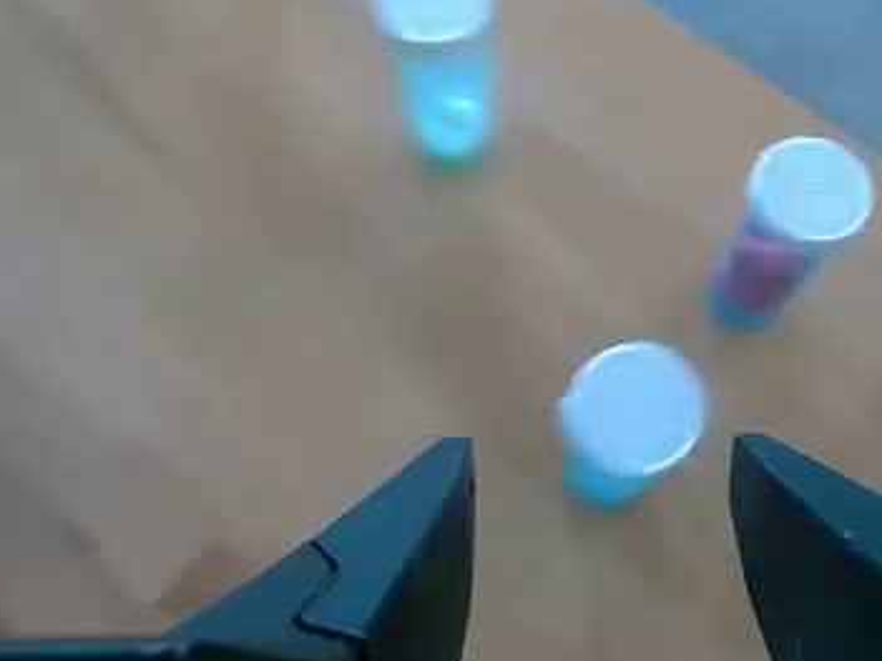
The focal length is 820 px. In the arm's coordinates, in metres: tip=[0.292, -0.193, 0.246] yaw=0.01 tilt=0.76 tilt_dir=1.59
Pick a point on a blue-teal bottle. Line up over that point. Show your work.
Blue-teal bottle: pixel (629, 418)
Going straight down, the gripper lands at: (581, 563)
Error right in the picture ≈ 0.008 m
Error up in the picture ≈ 0.023 m
Picture right, in the arm's axes = (cos(yaw), sin(yaw)) = (cos(0.01), sin(0.01)) = (1.000, 0.010)
Picture up, in the arm's axes = (-sin(yaw), cos(yaw)) = (-0.010, 1.000)
Move = error right × picture right + error up × picture up = 0.008 × (1.000, 0.010) + 0.023 × (-0.010, 1.000) = (0.008, 0.023) m
Target = tip + move = (0.292, -0.193) + (0.008, 0.023) = (0.300, -0.170) m
Length of the move = √(0.008² + 0.023²) = 0.024 m
Already lined up (within 0.02 m)? 0.024 ≥ 0.02, so no
